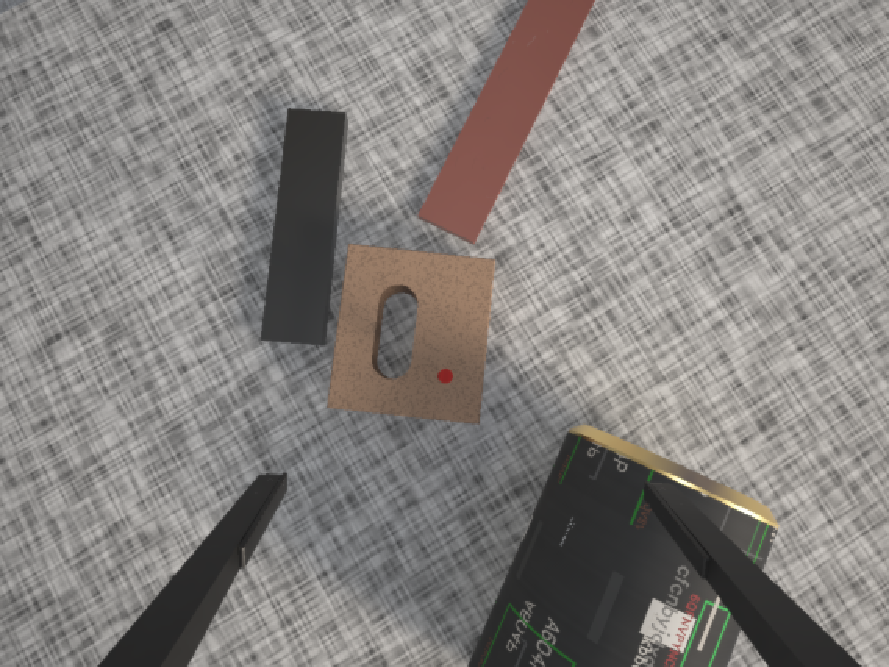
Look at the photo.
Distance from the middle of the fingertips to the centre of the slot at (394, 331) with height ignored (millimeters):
54 millimetres
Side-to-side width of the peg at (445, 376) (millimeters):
5 millimetres
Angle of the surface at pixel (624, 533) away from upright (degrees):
58°
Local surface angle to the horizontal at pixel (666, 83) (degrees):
0°
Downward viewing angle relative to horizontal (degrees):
85°
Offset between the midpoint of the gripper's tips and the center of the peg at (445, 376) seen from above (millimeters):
31 millimetres
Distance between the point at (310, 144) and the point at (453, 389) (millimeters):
127 millimetres
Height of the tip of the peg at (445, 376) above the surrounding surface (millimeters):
36 millimetres
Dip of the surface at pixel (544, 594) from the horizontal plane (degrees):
55°
